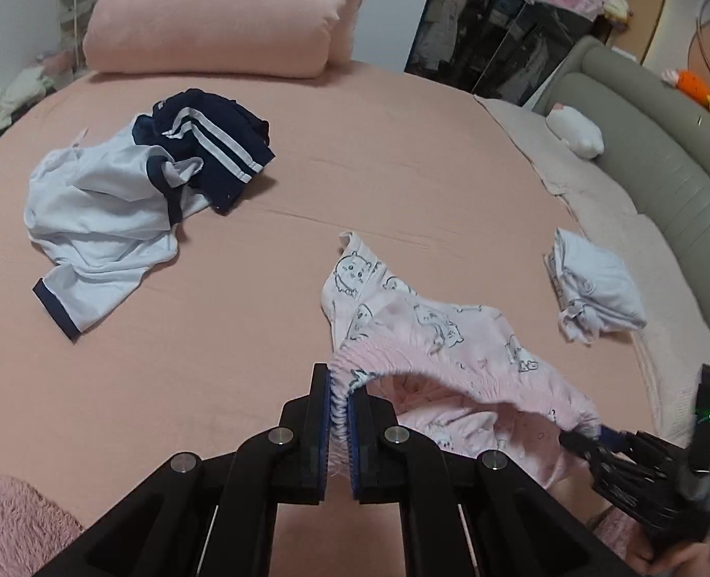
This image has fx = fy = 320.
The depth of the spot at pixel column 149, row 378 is 0.214m.
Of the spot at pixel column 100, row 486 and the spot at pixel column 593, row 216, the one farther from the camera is the spot at pixel column 593, row 216.
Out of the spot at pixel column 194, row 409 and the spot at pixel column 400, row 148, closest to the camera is the spot at pixel column 194, row 409.
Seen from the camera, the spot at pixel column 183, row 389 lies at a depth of 0.219m.
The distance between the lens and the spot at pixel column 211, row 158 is 0.332m.
